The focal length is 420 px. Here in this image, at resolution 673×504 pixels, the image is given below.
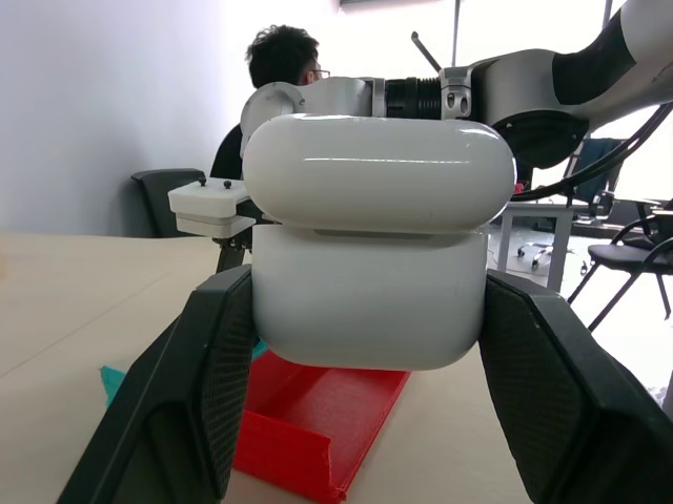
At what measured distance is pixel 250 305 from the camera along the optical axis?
91 mm

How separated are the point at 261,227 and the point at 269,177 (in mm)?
13

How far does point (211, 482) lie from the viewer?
67mm

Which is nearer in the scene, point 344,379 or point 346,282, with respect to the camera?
point 346,282

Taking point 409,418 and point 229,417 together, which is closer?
point 229,417

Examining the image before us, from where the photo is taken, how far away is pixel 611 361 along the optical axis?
0.200ft

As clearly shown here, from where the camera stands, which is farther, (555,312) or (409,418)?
(409,418)

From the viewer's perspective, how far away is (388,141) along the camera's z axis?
7.8 cm

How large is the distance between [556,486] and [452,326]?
32 mm

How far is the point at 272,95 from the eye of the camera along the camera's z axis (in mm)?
265

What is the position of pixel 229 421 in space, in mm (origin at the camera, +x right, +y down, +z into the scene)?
(-19, 29, 72)

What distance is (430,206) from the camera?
0.08 m

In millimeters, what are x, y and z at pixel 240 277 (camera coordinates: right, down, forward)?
(-21, 5, 88)

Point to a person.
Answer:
(283, 58)

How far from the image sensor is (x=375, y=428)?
0.28 m

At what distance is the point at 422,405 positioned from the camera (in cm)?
31.4

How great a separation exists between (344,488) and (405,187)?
205 mm

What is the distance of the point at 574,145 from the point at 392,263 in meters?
0.28
